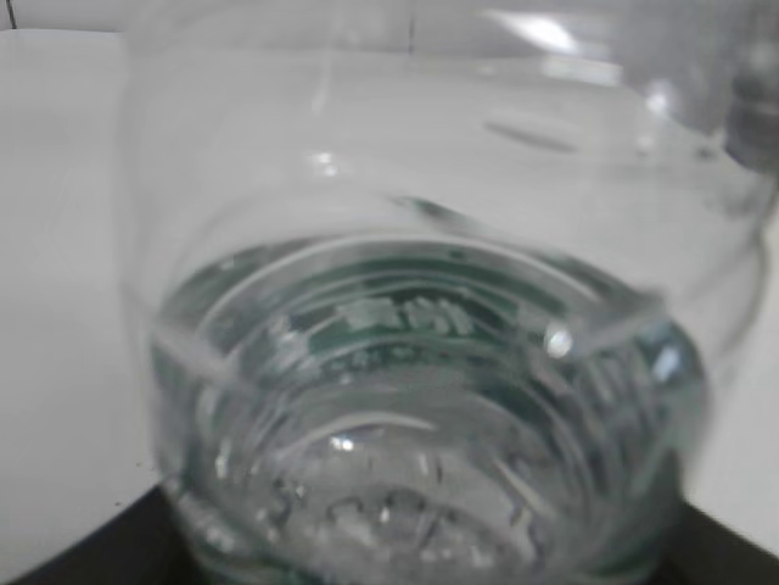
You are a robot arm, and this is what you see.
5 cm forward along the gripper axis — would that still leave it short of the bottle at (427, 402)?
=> yes
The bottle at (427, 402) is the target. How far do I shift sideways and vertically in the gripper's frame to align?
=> right 0.9 cm and down 3.1 cm
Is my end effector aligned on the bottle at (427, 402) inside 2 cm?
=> no
